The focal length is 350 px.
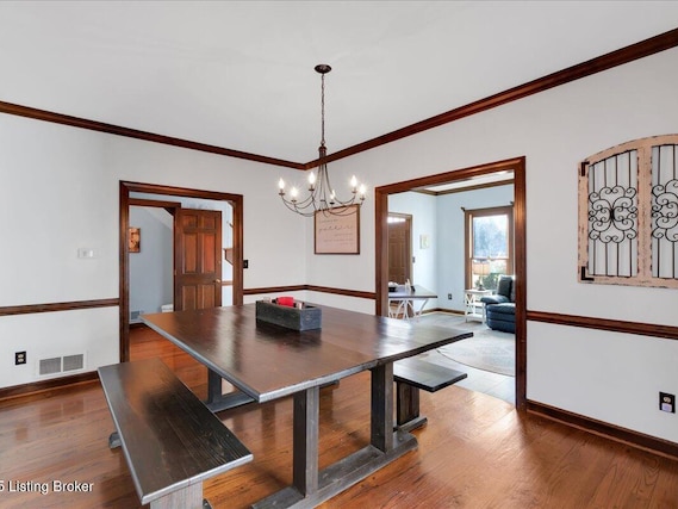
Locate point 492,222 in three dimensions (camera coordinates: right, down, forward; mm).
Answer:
(2948, -614, 6786)

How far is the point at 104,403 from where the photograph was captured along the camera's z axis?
115 inches

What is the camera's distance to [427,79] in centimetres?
259

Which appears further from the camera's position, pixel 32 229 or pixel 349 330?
pixel 32 229

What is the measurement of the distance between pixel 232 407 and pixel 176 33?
258 cm

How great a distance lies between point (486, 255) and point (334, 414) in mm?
5199

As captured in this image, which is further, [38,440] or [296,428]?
[38,440]

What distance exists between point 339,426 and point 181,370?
6.56 feet

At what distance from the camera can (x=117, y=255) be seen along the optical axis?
3.53m

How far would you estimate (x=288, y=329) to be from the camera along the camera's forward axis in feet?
7.33

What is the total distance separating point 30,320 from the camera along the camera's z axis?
3.11 m

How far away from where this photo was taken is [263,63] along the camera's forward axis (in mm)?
2372

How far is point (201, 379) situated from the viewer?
11.2 ft

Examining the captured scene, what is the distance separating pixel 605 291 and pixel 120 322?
163 inches

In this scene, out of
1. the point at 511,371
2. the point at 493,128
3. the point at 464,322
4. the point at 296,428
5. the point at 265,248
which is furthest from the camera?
the point at 464,322

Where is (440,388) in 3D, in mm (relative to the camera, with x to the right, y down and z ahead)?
(645, 850, 2252)

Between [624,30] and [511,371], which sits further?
[511,371]

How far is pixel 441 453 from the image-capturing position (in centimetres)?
219

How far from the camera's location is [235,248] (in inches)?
174

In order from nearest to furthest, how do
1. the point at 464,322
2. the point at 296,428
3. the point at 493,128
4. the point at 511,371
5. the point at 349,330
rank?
the point at 296,428, the point at 349,330, the point at 493,128, the point at 511,371, the point at 464,322

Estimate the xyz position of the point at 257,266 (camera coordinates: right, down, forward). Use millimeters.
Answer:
(-1043, 155, 4576)

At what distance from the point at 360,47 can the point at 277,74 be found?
659 millimetres

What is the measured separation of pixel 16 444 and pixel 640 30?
458 centimetres
